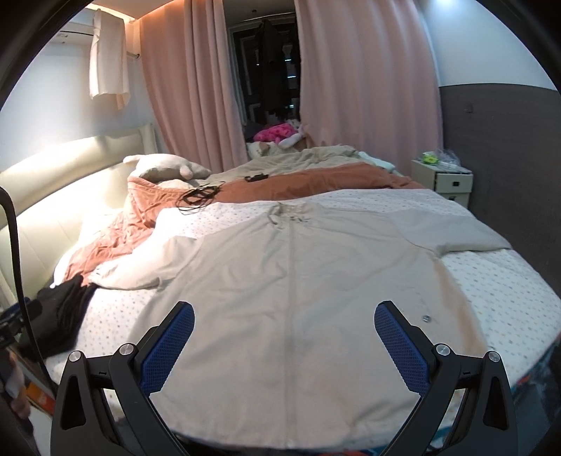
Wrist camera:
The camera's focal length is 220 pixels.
Measured from the camera, the farther of the large beige jacket at pixel [298, 291] and the nightstand at pixel [442, 175] is the nightstand.
Taking depth into account, point [314, 83] and the nightstand at pixel [442, 175] are 118.3 cm apart.
In camera coordinates, point [207, 419] has a depth of 21.0 cm.
Of point [336, 403] and point [314, 83], nearest the camera position is point [336, 403].
Measured from the camera, point [365, 373] is 24.6 cm away.
Comparing point [131, 129] and point [374, 368], the more distant object is point [131, 129].
